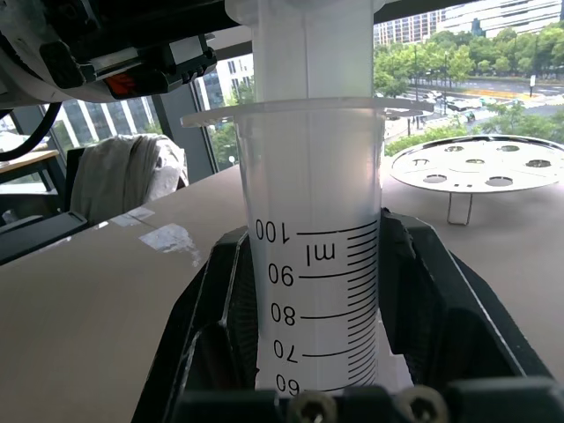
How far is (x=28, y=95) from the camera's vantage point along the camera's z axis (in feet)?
0.531

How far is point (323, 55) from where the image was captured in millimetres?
72

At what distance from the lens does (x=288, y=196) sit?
3.01 inches

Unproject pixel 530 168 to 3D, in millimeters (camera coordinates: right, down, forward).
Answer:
(285, -49, 391)

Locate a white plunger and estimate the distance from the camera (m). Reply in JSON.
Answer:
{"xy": [300, 44], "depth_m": 0.072}

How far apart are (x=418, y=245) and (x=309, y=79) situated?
0.139ft

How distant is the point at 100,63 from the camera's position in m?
0.120

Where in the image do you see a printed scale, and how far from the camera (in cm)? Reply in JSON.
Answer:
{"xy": [312, 265], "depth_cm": 7.8}

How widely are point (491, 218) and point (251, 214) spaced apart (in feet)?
1.207

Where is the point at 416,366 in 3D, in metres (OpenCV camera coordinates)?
(0.029, 0.033, 0.073)

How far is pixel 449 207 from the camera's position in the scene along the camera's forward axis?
40.3cm

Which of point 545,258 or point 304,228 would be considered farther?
point 545,258

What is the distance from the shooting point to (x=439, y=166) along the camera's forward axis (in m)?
0.445

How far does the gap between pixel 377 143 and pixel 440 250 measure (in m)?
0.027

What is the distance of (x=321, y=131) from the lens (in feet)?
0.237

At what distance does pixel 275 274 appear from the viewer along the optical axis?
8.1 centimetres

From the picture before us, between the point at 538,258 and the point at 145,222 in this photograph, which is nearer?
the point at 538,258
